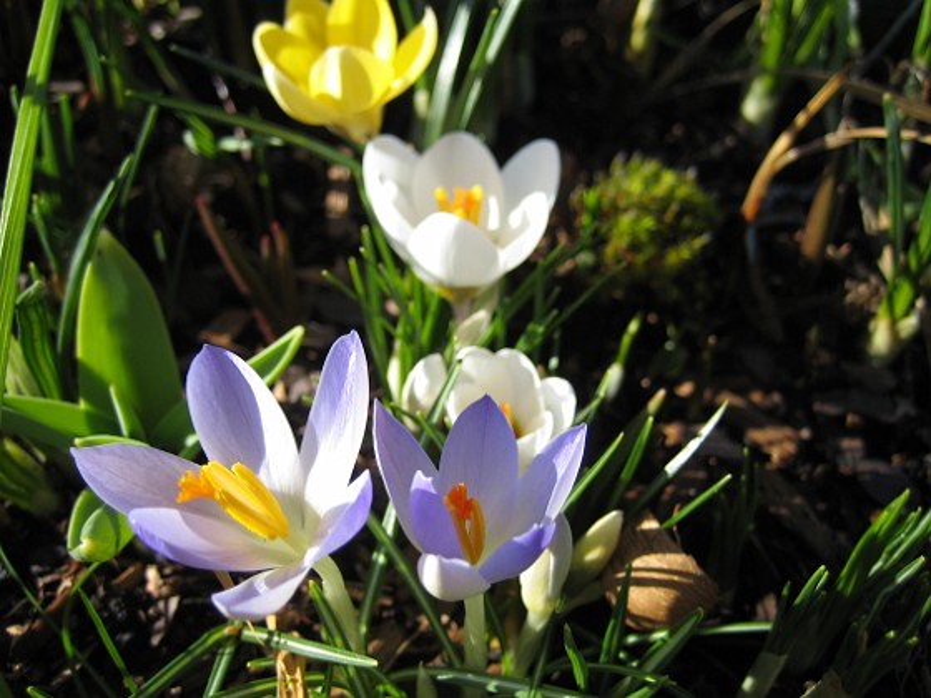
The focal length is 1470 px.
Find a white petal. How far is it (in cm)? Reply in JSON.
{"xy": [336, 422], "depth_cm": 24.5}
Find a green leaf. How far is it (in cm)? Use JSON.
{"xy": [123, 339], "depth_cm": 30.3}
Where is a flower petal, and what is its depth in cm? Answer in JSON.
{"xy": [165, 516], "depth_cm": 22.9}
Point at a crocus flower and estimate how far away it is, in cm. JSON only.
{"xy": [248, 479], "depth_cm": 24.0}
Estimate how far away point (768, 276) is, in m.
0.40
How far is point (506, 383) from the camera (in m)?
0.29
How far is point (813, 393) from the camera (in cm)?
36.9
